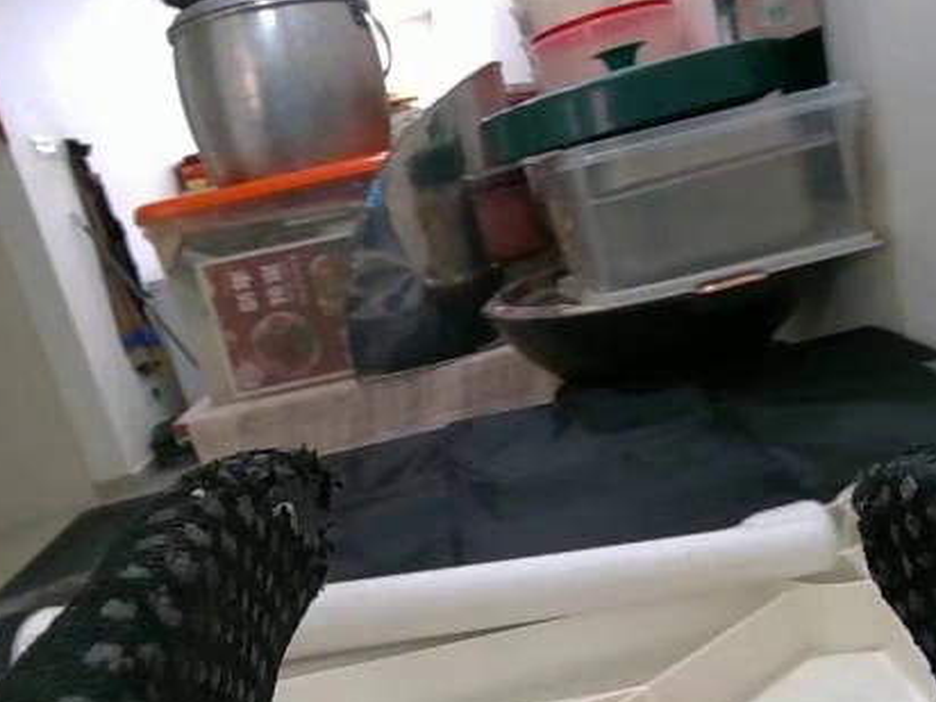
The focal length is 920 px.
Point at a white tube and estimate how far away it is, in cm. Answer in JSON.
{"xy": [784, 544], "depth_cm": 41.5}
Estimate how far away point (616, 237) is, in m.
0.82
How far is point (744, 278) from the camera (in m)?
0.79
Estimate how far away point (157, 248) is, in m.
1.20
